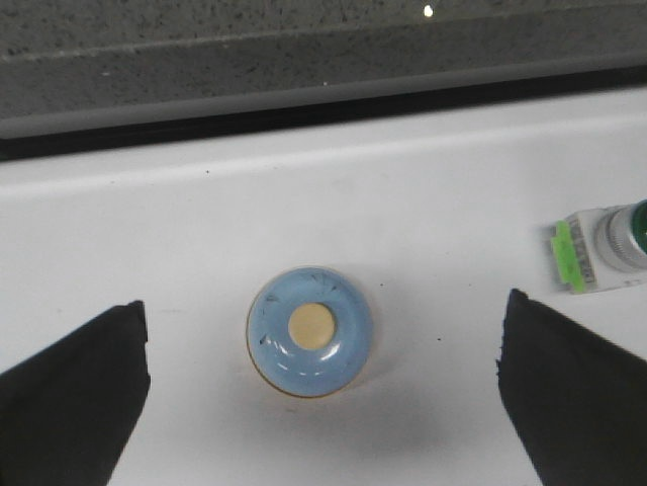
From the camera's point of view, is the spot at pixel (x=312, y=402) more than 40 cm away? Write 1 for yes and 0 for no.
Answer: 0
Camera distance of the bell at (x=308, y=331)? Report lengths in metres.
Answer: 0.215 m
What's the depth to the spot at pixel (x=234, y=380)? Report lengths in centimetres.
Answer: 24.6 cm
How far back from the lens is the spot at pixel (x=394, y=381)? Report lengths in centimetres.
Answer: 24.9 cm
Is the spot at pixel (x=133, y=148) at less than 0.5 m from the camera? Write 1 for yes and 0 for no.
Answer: 1
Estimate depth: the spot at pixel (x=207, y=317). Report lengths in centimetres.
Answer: 25.3 cm
